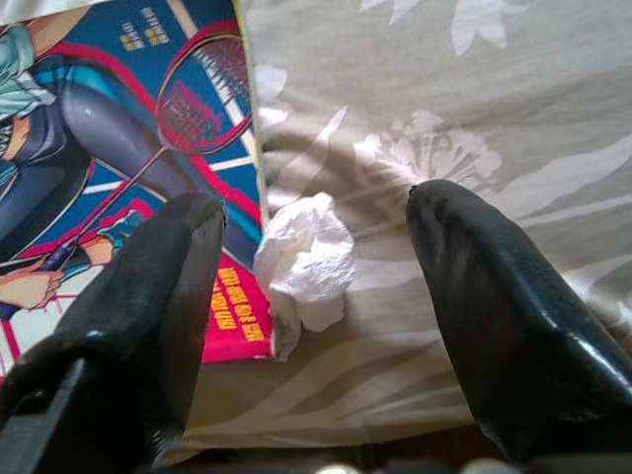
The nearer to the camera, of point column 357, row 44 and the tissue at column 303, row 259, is the tissue at column 303, row 259.
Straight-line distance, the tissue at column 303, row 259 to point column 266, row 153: 0.052 metres.
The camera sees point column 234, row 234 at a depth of 0.145 metres.
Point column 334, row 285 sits 0.126 metres from the camera.
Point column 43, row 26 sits 0.158 metres from the camera.
